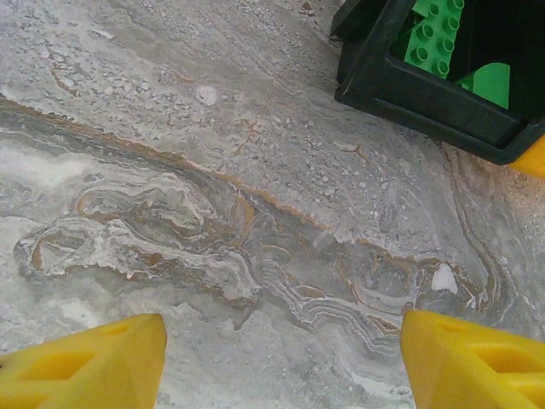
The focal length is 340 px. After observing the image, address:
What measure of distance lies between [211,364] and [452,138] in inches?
6.83

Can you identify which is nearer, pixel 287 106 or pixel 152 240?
pixel 152 240

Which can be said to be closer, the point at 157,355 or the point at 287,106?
the point at 157,355

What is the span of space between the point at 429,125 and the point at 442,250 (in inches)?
3.23

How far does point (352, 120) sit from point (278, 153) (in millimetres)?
53

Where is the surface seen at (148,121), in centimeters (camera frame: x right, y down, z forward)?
(-6.1, -4.0, 15.8)

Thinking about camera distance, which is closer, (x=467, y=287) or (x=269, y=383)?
(x=269, y=383)

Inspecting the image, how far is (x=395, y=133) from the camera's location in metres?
0.209

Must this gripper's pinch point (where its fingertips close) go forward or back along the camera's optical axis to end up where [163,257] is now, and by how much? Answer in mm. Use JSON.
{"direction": "forward", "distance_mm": 61}

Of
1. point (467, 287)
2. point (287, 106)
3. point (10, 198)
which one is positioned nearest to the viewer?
point (10, 198)

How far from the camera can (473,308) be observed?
216 millimetres

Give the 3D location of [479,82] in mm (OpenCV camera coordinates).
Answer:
(117, -71, 191)

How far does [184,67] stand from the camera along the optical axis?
0.167m

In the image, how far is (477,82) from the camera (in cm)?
19.1

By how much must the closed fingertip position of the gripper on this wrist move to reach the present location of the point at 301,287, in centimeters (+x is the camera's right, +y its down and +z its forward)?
(1.2, 0.8, 8.3)

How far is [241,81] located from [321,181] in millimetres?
69

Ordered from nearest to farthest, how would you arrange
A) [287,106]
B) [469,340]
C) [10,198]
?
[469,340], [10,198], [287,106]

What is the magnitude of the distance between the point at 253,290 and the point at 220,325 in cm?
2.3

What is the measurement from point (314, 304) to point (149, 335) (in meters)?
0.110

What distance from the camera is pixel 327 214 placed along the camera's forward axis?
0.610ft

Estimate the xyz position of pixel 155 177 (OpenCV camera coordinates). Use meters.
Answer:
(-0.057, -0.013, 0.156)

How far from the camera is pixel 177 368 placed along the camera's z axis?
150 mm

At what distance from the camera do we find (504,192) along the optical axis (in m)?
0.238

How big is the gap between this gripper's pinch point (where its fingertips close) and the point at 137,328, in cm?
3.8

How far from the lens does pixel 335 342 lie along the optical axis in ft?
0.588

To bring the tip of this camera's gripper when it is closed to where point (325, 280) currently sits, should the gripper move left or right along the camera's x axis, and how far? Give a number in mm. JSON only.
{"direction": "right", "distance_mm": 25}

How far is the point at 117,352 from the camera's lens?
69 millimetres
